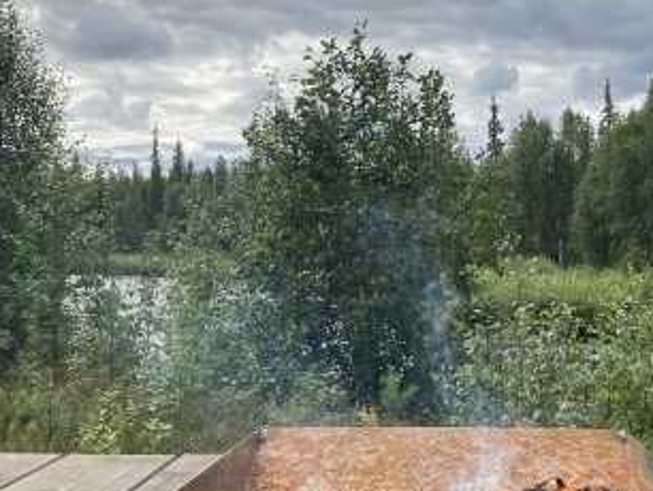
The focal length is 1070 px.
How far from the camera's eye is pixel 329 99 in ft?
17.0

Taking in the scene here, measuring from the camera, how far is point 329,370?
199 inches

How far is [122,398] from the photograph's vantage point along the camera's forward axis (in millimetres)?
6170

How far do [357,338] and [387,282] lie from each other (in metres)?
0.29

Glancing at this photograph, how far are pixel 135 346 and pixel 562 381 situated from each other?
261cm

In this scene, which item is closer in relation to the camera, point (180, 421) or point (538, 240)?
point (180, 421)

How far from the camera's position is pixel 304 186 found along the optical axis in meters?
5.10

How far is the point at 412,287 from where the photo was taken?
5.03 metres

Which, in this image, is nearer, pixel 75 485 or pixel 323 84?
pixel 75 485

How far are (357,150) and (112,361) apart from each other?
215cm

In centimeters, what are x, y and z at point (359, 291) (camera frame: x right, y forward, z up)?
(16, 499, -21)

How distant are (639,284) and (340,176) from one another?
75.3 inches

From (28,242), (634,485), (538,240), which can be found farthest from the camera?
(538,240)

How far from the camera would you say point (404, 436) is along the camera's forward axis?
2.59 m

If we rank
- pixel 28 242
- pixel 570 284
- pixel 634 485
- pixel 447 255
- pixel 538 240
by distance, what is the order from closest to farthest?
pixel 634 485 < pixel 447 255 < pixel 28 242 < pixel 570 284 < pixel 538 240

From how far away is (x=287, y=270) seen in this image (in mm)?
5090

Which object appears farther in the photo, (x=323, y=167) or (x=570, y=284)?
(x=570, y=284)

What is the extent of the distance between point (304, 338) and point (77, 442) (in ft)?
4.77

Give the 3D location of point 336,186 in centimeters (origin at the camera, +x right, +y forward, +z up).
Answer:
(5, 511, 28)

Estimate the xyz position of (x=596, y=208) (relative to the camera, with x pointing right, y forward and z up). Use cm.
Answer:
(910, 3521, 125)

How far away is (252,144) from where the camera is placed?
5.33 meters

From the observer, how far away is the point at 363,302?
16.3ft

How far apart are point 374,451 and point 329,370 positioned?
252 centimetres
